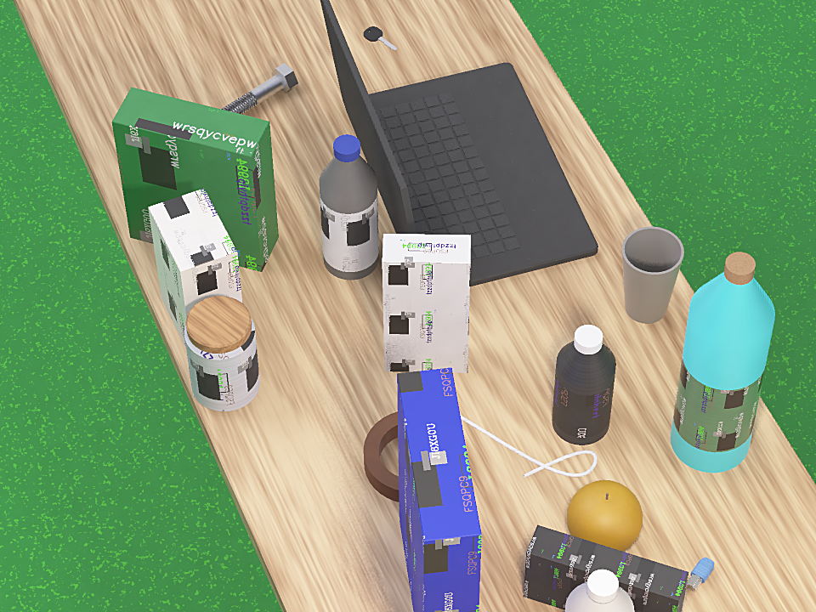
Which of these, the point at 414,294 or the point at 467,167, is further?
the point at 467,167

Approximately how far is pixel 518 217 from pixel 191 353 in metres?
0.460

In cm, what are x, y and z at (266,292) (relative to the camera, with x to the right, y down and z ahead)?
(-16.5, -1.5, 266.8)

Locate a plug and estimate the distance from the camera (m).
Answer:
(699, 574), 2.416 m

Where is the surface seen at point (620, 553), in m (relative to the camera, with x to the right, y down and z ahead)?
(0.217, 0.254, 2.341)

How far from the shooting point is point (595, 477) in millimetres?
2506

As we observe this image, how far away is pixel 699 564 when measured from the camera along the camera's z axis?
242.3 centimetres

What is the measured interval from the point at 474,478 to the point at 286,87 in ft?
2.027

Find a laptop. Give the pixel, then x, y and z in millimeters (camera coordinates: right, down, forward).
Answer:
[466, 165], at (71, -171, 2771)

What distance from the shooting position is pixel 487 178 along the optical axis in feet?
9.049

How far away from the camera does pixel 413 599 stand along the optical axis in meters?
2.381

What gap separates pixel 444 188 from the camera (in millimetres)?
2749

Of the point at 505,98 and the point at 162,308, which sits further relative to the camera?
the point at 505,98

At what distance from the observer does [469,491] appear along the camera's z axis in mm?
2175

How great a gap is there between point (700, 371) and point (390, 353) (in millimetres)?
375

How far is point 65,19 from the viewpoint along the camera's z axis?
2.946 meters

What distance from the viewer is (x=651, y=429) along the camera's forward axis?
8.350 feet

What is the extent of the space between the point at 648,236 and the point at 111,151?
67.8 centimetres
